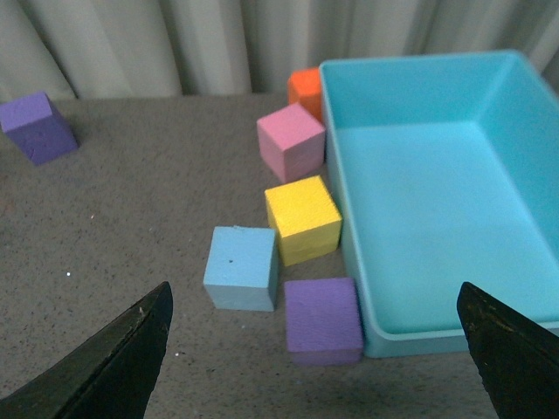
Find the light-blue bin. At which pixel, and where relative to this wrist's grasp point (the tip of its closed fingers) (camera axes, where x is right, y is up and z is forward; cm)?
(427, 218), offset (15.9, 1.7, 29.3)

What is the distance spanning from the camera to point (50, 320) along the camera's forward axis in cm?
34.7

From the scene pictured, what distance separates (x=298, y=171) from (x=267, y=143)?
50 mm

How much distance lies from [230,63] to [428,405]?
19.03 inches

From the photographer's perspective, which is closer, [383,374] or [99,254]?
[383,374]

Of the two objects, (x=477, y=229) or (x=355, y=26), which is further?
(x=355, y=26)

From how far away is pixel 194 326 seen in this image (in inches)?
13.30

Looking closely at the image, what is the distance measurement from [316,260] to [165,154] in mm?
257

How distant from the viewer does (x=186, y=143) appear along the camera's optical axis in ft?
1.59

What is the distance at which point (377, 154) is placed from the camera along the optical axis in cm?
45.3

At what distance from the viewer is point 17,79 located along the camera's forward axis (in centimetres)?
51.2

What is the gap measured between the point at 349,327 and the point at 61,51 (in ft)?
1.79

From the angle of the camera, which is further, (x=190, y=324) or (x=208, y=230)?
(x=208, y=230)

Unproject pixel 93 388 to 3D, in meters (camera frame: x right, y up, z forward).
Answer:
(-0.035, -0.033, 0.064)

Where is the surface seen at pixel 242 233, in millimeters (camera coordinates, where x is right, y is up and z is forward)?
(-35, -19, 327)

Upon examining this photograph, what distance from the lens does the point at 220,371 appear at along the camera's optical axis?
314 millimetres

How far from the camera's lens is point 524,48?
0.52 m

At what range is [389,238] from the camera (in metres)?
0.38
